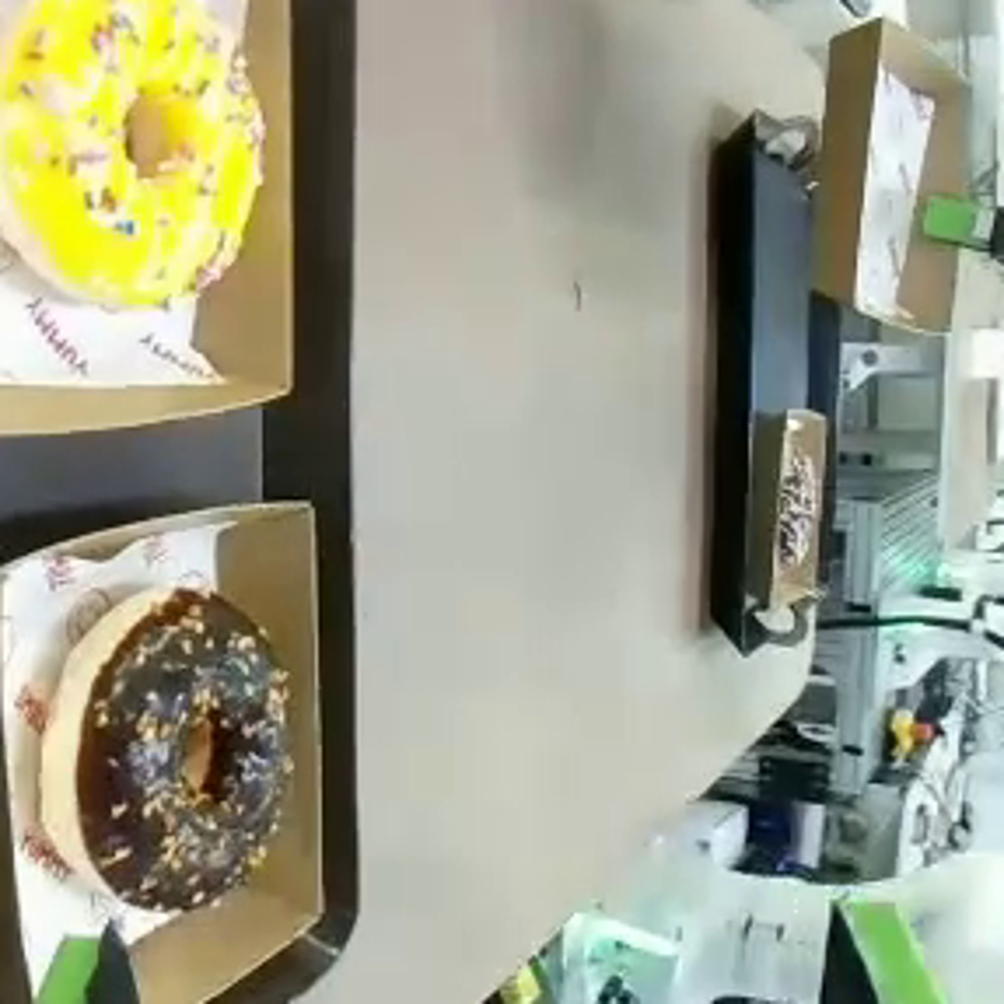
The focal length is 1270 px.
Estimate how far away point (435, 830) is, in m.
0.553
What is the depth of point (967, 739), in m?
2.856
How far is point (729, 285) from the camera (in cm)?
86.4
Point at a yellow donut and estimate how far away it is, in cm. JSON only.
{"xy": [117, 68], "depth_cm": 29.3}
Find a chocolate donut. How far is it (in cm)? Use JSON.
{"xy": [173, 704], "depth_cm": 33.7}
